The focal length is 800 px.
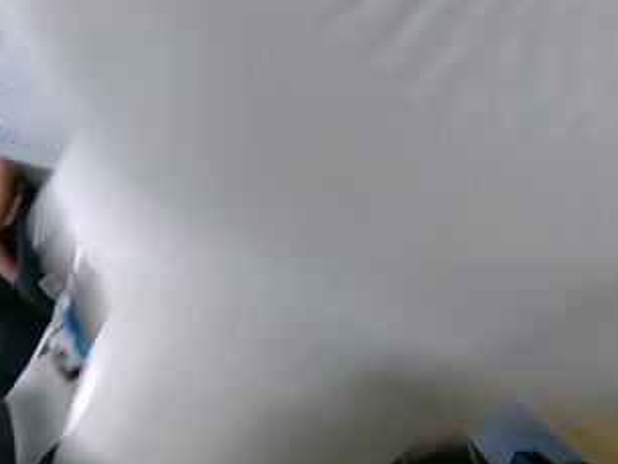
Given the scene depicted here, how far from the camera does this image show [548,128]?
5.1 cm

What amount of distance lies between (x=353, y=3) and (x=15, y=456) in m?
0.302

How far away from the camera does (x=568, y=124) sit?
0.165 ft

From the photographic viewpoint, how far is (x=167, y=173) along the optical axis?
0.060 meters

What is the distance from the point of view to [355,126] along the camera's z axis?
0.187 ft

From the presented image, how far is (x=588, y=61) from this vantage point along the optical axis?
0.051 m

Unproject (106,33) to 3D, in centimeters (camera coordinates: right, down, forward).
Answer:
(-1.5, -1.4, 5.9)

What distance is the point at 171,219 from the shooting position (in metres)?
0.060

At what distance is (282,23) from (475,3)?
0.013 metres

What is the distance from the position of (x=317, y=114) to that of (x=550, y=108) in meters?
0.016

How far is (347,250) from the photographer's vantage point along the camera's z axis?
5.8 cm

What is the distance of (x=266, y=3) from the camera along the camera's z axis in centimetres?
5.7

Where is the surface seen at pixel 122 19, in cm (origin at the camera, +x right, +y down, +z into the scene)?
(-1.3, -1.5, 5.8)

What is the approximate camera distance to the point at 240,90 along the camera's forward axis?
58 mm

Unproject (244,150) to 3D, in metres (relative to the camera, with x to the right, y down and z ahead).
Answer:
(-0.005, -0.006, 0.059)

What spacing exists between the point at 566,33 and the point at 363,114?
1.4 centimetres
